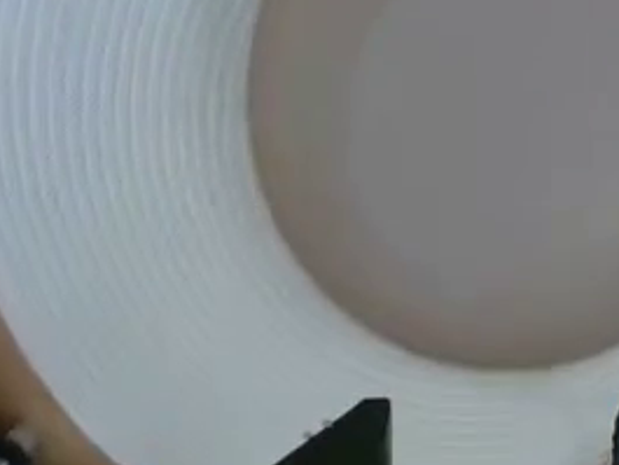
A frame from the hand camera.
Say the depth of the spot at pixel (503, 435). Tell me briefly.
Estimated at 282 millimeters.
How far does the camera sit from the spot at pixel (547, 428)? Tell me briefly.
281 millimeters from the camera.
Depth to the spot at pixel (281, 94), please. Tell me briefly.
Depth: 265 millimeters.
How far away does the spot at pixel (241, 309) sit from the point where this was shot? Tell me briefly.
Maybe 277 millimeters.
